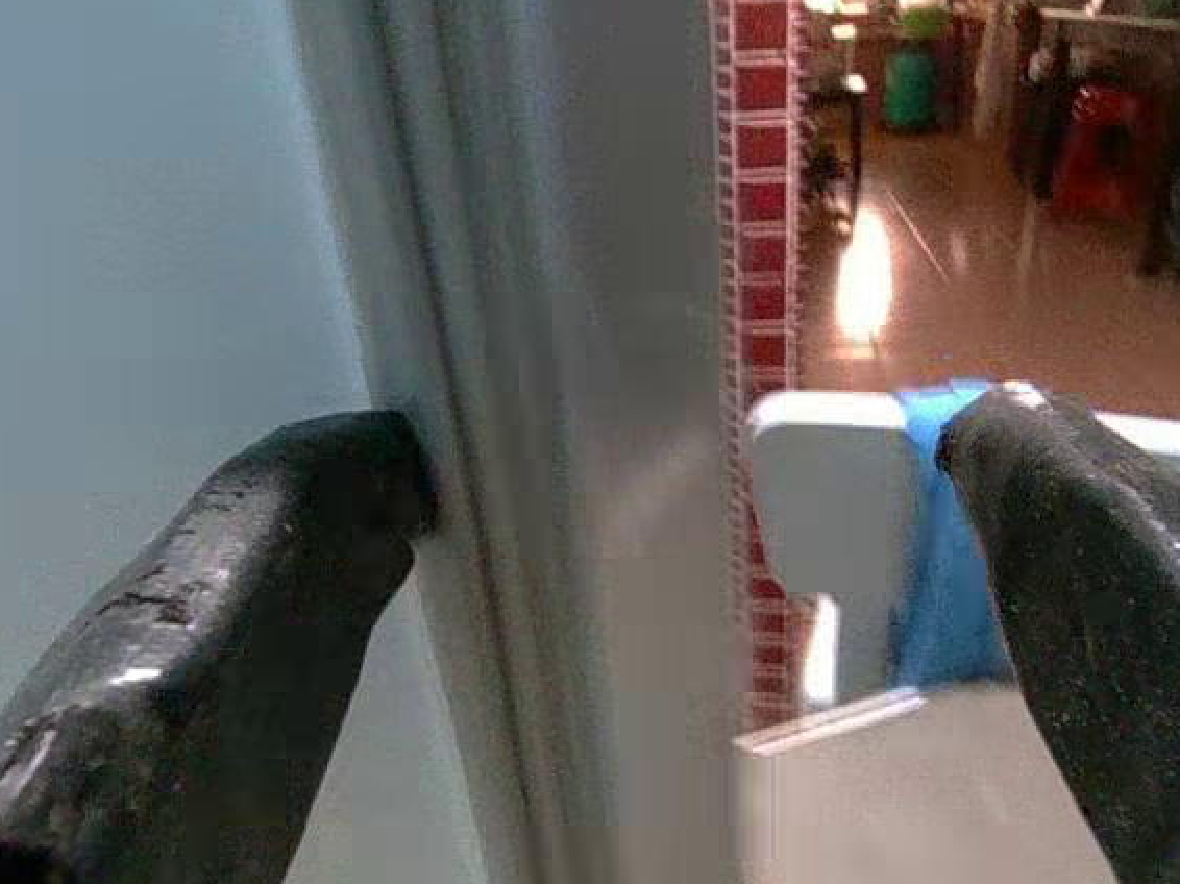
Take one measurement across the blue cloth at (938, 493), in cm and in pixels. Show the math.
Real size ≈ 20.6 cm
Opposite edges: (930, 388), (953, 681)
Apparent size = √((953 - 930)² + (681 - 388)²) = 294 px
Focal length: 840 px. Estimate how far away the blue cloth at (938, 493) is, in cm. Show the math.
Depth = focal length · real size / apparent size = 840 · 20.6 / 294 = 58.9 cm
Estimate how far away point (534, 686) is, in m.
0.106
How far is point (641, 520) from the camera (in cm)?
9.9
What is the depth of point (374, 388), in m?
0.094
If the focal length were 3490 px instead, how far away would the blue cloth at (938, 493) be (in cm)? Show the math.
Depth = focal length · real size / apparent size = 3490 · 20.6 / 294 = 244.5 cm
